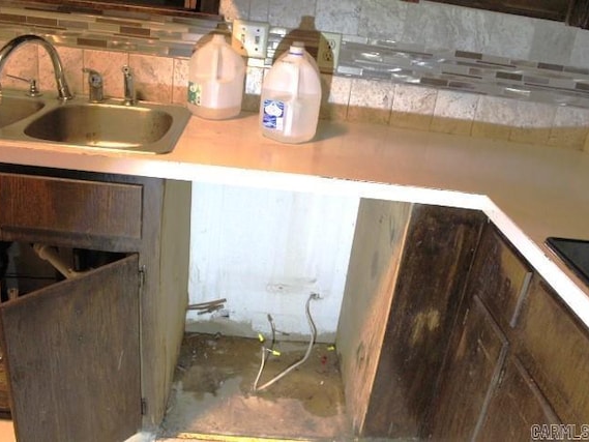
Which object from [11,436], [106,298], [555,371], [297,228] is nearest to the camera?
[555,371]

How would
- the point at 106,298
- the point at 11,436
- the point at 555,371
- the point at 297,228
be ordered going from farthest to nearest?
the point at 297,228, the point at 11,436, the point at 106,298, the point at 555,371

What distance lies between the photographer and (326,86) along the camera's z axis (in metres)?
1.74

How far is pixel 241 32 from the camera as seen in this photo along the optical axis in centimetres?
166

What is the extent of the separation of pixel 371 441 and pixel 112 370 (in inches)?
30.1

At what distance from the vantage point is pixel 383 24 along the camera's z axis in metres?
1.68

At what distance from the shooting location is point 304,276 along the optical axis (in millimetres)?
2031

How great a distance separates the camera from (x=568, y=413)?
3.11ft

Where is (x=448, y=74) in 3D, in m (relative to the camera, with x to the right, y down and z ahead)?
(0.47, -0.45, 1.75)

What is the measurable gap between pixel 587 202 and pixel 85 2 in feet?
4.68

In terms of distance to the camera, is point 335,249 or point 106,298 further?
point 335,249

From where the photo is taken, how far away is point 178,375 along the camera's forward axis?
6.16ft

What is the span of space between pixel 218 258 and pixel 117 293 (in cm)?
70

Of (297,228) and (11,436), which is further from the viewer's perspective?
(297,228)

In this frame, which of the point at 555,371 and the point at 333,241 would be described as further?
the point at 333,241

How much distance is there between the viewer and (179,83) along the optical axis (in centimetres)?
171

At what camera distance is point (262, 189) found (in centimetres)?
189

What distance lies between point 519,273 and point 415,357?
474 mm

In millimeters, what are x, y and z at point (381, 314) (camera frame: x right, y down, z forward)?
(236, 253, 1538)

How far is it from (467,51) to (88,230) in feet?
3.98

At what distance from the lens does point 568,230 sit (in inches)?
45.5

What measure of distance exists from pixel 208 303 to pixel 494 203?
1155 millimetres

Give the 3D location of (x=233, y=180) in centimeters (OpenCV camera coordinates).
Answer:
(-13, -9, 125)
